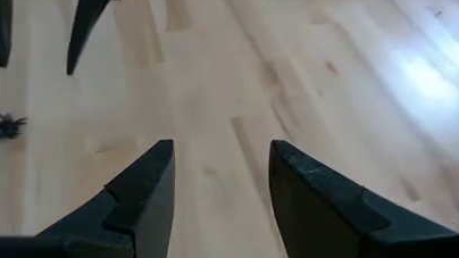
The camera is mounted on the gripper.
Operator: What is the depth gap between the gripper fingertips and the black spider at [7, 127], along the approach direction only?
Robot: 19.1 centimeters
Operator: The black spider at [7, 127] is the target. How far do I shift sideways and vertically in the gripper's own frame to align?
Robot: left 17.0 centimeters, then down 7.9 centimeters
